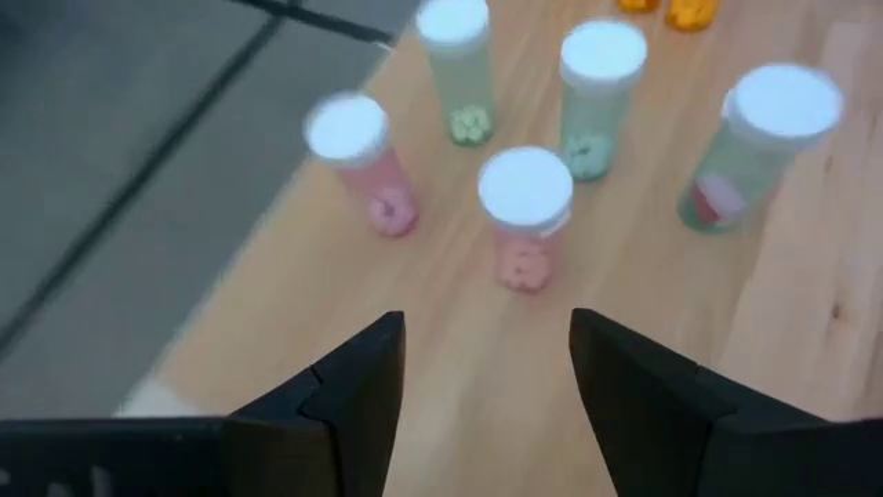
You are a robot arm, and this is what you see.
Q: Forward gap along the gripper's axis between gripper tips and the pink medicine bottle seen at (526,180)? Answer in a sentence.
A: The remaining forward travel before the fingers are even with the pink medicine bottle seen at (526,180) is 2.8 cm.
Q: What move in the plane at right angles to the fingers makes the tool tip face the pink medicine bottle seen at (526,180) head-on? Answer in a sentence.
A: Lining up the fingers on the pink medicine bottle seen at (526,180) means moving them 1.2 cm to the right and 3.2 cm up.
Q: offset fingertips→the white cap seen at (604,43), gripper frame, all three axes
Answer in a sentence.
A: Relative to the jaws and in their own frame, the white cap seen at (604,43) is 4.0 cm to the right, 7.0 cm up and 5.9 cm forward.
